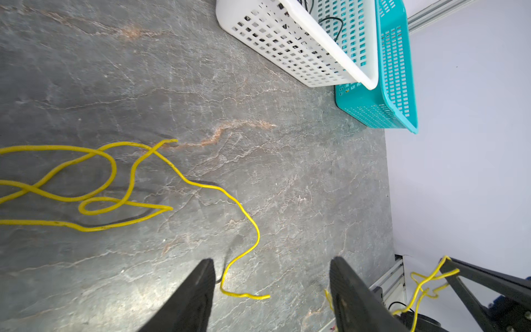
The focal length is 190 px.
Give the lateral move that would center the gripper on the white basket at pixel (275, 26). (Unit: inches) Answer in JSON. Count left as positive. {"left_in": -0.4}
the depth at the teal basket at pixel (384, 107) in inches? Answer in JSON. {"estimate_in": 13.7}
Would the white basket at pixel (275, 26) remain out ahead of the end effector after it moves 3.8 in forward? Answer in JSON. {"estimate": true}
Looking at the gripper, is the teal basket at pixel (384, 107) off to its left or its right? Answer in JSON. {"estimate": "right"}
